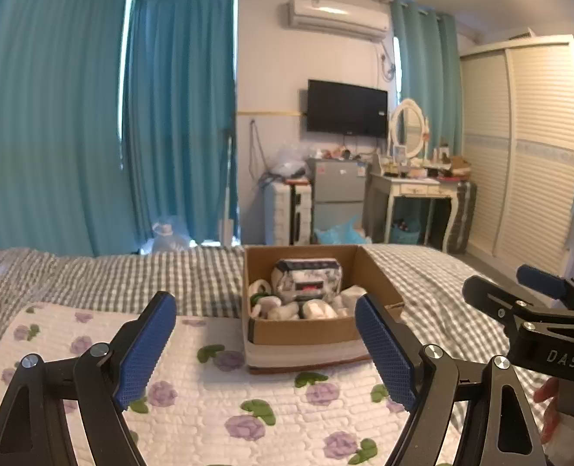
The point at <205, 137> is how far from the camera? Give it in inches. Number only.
78.0

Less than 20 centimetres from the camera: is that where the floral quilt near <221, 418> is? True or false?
False.

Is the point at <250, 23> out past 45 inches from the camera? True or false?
True.

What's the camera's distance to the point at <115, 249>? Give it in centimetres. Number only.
163.7

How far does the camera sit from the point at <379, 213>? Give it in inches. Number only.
82.7

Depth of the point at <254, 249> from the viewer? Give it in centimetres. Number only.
45.2

